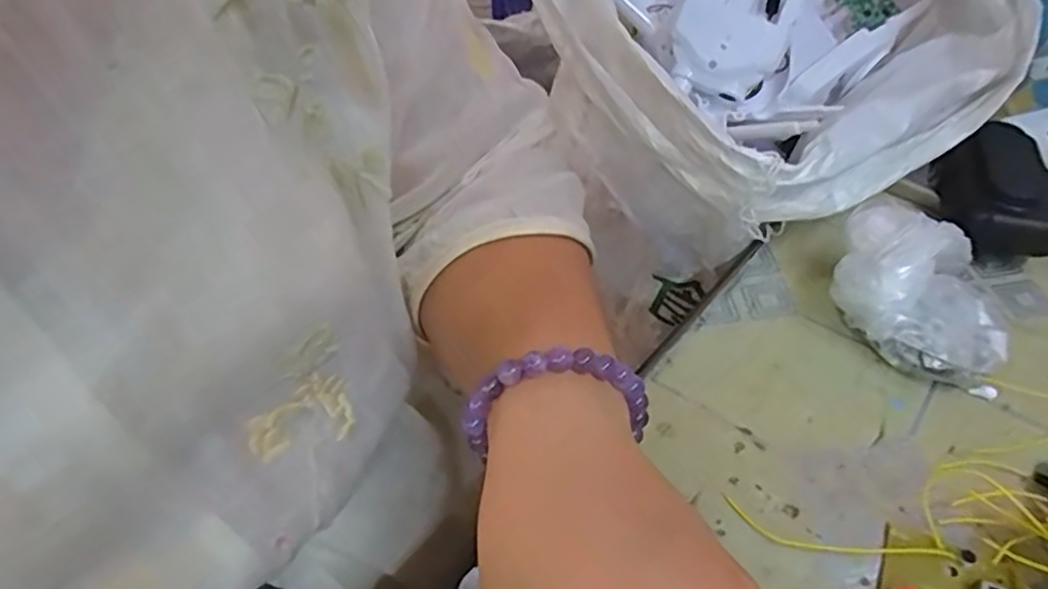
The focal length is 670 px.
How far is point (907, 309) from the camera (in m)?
0.277
